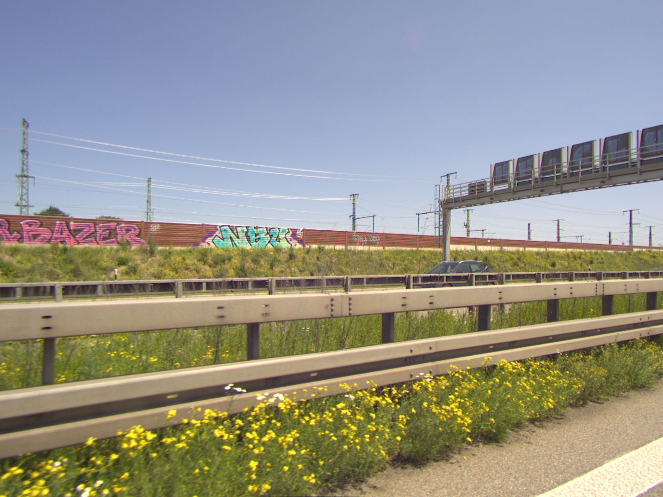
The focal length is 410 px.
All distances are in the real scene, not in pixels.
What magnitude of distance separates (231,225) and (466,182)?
20.6 m

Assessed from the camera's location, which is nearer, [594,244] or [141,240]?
[141,240]

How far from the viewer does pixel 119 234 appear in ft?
107

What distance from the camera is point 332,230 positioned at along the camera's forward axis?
42.8 meters

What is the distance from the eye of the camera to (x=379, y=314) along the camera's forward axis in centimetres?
379

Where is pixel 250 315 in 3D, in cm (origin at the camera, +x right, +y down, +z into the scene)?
(-58, 46, 290)

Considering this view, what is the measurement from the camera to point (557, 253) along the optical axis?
58.2m

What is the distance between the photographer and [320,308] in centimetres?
321

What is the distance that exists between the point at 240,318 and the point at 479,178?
32.4 m

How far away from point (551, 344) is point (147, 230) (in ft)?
107

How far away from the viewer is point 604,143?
2385 cm

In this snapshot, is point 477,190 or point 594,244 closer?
point 477,190

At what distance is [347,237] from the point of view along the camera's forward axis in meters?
43.9

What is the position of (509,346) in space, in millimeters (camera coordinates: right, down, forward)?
(1761, 936, 4099)

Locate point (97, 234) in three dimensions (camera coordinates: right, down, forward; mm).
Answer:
(-18540, -1039, 31782)

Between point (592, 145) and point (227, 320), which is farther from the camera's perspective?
point (592, 145)

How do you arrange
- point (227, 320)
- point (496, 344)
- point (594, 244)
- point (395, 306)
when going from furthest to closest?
point (594, 244) → point (496, 344) → point (395, 306) → point (227, 320)

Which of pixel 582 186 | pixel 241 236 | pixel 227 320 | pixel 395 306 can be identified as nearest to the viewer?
pixel 227 320

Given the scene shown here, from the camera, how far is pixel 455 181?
108 feet

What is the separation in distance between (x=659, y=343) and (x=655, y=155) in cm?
2203

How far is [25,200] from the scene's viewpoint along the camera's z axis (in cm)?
3696

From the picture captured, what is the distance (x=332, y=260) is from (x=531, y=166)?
58.5ft

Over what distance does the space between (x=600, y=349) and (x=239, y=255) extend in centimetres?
2946
